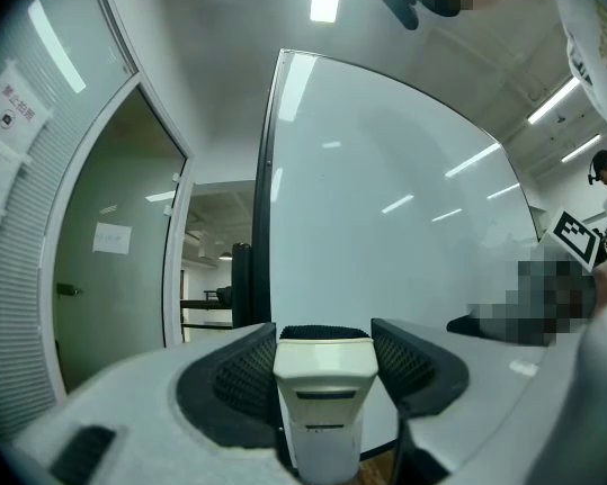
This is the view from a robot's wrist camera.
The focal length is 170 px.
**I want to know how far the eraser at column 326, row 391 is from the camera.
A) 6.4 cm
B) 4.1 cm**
A) 6.4 cm

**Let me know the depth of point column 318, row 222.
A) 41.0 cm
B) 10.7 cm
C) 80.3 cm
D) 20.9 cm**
D) 20.9 cm

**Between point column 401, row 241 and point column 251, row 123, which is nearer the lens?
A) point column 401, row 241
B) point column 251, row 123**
A) point column 401, row 241

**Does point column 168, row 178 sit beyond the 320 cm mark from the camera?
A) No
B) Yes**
A) No

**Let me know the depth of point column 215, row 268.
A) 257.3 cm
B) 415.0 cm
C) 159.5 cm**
B) 415.0 cm

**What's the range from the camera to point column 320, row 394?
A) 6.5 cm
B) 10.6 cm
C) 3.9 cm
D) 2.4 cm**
A) 6.5 cm

